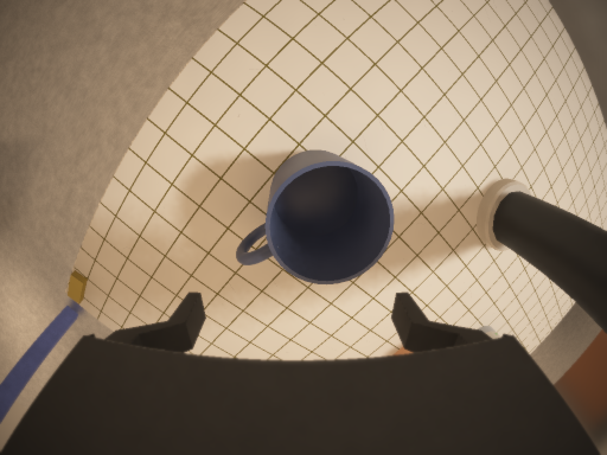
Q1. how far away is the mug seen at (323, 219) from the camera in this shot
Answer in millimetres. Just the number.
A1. 275

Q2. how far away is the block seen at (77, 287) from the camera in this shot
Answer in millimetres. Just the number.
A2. 272

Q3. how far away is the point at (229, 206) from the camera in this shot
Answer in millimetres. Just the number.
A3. 267

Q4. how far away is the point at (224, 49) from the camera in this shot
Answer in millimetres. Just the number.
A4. 214

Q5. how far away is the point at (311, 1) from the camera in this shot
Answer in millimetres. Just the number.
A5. 204

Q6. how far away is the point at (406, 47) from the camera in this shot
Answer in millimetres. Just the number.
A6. 224

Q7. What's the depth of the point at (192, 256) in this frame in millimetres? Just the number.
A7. 282

